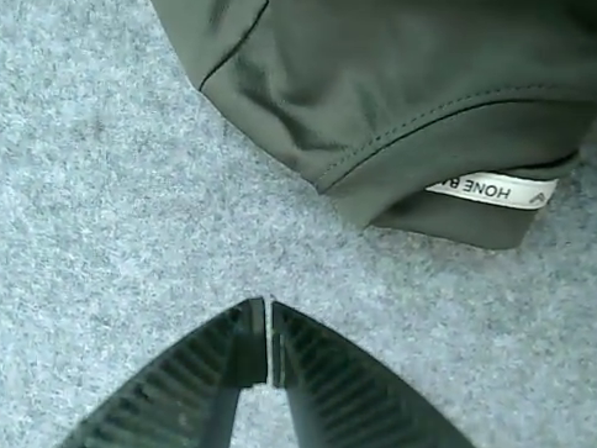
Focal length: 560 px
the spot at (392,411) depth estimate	95 mm
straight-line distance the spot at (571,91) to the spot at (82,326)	202 mm
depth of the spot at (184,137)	212 mm
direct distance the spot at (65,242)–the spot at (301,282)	99 mm
